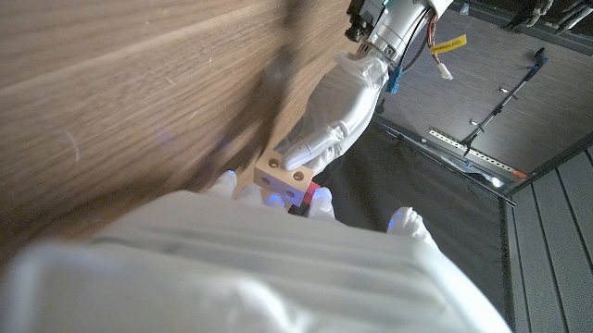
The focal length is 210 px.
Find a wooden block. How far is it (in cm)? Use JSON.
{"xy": [287, 183], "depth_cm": 23.0}
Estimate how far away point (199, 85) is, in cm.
18.1
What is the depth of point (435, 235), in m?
0.814
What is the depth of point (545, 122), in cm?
156.5
